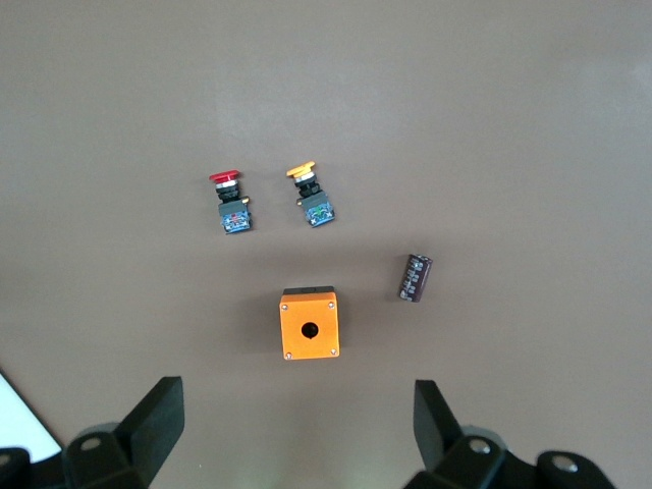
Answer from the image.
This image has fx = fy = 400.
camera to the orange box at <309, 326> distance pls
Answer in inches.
Its depth is about 20.5 in.
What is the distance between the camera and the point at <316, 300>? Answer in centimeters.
I'd say 50.1 cm.
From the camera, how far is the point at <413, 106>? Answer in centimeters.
It's 51.5 cm away.
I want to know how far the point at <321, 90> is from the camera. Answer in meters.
0.507 m from the camera.
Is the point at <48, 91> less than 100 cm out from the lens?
Yes
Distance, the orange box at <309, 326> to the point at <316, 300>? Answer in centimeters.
Roughly 4.4 cm.
